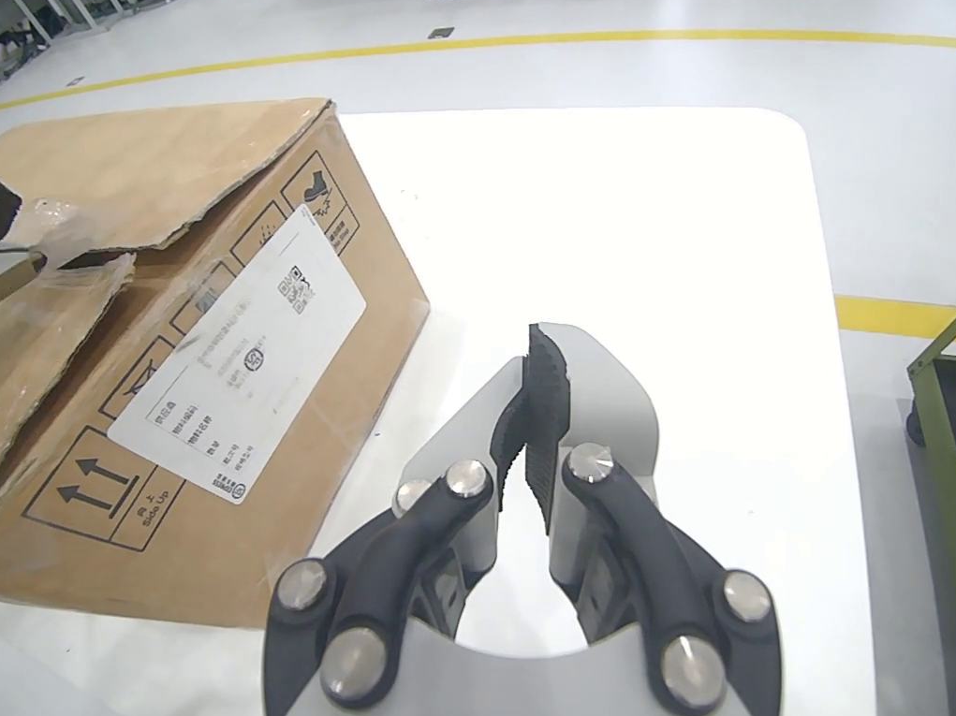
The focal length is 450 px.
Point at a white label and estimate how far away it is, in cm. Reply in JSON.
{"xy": [240, 349], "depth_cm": 20.1}
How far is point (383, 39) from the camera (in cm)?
221.9
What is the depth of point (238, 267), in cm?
19.3
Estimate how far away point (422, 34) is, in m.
2.186
